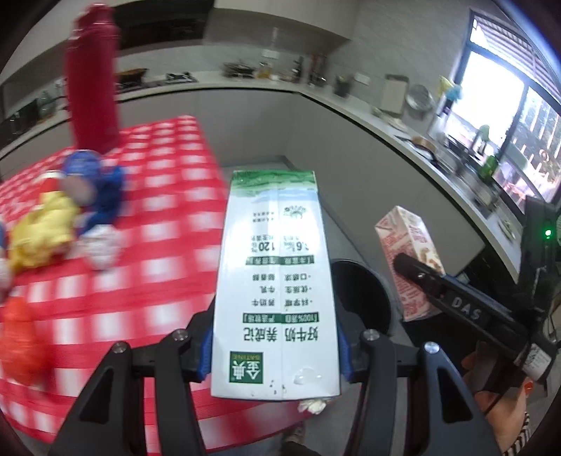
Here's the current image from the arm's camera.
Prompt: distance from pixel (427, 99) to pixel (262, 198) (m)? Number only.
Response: 1.739

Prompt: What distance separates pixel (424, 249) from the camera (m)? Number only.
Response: 0.155

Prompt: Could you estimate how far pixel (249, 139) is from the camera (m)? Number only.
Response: 1.785

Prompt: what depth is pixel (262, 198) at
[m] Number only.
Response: 0.120

